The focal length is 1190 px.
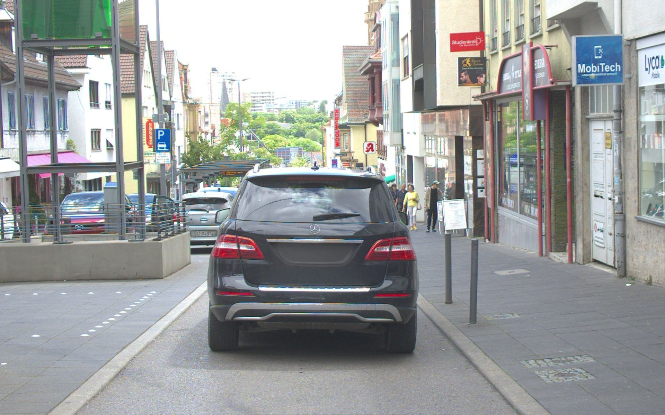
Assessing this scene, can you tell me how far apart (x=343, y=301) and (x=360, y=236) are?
22.4 inches

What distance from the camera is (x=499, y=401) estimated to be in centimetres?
878

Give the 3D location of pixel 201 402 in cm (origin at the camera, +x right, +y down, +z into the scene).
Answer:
(-93, 143, 856)

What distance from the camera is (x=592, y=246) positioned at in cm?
1963

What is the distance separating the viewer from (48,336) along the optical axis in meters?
12.2

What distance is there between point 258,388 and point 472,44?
68.3 feet

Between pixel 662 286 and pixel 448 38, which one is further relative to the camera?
pixel 448 38

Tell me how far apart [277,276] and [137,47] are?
12459 millimetres

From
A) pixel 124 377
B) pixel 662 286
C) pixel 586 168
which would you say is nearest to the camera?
pixel 124 377

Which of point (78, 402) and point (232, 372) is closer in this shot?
point (78, 402)

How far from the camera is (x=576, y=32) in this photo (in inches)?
761

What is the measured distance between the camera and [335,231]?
397 inches

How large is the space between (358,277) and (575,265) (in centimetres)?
1106

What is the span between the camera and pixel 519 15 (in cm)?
2654

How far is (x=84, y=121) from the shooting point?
63.8 m

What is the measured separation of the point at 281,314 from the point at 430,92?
27553 millimetres

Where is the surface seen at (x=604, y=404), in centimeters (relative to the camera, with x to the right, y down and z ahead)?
(190, 138, 823)

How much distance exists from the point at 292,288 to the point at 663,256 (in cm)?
732

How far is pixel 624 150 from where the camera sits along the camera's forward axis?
18.0 metres

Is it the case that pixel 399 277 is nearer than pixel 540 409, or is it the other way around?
pixel 540 409

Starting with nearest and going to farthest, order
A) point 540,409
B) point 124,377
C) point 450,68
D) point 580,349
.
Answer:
1. point 540,409
2. point 124,377
3. point 580,349
4. point 450,68

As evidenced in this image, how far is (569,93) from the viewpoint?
71.5ft

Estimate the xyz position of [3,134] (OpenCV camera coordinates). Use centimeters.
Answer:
(-1285, -268, 4664)
